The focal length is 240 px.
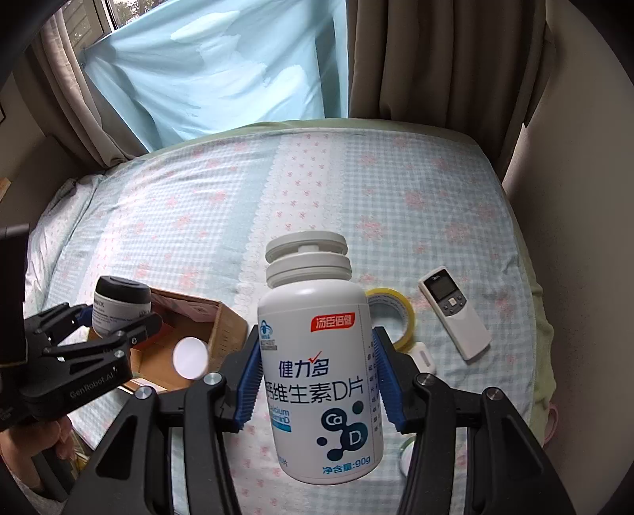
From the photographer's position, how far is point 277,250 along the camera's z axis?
0.103 meters

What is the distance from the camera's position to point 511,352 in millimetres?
281

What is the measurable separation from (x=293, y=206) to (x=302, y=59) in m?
0.456

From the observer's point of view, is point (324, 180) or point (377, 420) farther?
point (324, 180)

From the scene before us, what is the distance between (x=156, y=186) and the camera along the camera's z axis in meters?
0.575

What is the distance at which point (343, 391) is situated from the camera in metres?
0.078

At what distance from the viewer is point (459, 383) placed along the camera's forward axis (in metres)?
0.281

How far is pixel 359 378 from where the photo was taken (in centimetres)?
8.2

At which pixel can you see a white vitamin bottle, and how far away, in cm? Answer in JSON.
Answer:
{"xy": [317, 356], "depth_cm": 8.1}

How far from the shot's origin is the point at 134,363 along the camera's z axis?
1.080 feet

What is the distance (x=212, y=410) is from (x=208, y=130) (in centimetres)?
89.9

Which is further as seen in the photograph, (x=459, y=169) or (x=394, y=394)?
(x=459, y=169)

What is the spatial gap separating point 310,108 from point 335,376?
0.738 m

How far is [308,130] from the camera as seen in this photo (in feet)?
1.829

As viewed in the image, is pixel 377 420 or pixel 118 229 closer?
pixel 377 420

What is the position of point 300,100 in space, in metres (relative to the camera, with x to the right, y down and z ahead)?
(-0.053, -0.497, 0.601)

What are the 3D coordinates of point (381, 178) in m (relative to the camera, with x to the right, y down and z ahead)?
(0.132, -0.186, 0.470)
